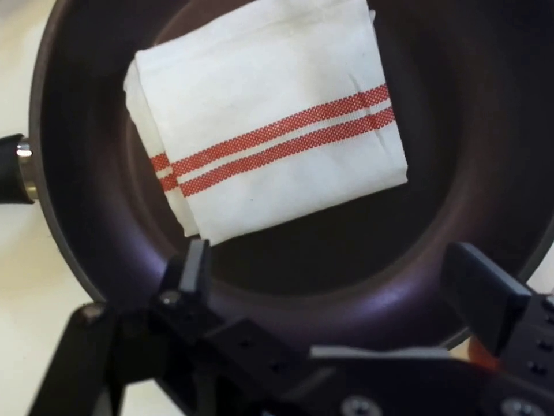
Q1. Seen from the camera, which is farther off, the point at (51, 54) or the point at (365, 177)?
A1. the point at (365, 177)

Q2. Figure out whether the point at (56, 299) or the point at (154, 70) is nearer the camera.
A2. the point at (154, 70)

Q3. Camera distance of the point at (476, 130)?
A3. roughly 11.4 inches

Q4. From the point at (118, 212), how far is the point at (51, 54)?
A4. roughly 4.4 inches

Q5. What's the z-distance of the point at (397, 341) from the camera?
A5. roughly 11.4 inches

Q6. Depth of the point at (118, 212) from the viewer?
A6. roughly 11.5 inches

